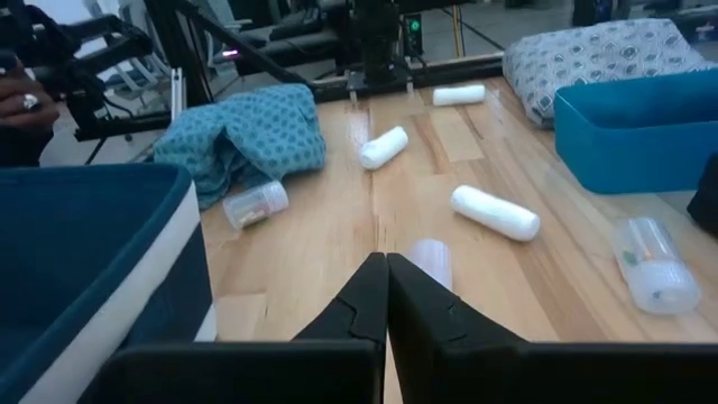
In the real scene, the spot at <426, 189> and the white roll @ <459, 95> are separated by 0.256m, point to point.
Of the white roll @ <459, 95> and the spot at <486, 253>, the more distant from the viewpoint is the white roll @ <459, 95>.
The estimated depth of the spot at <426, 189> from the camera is 0.390m.
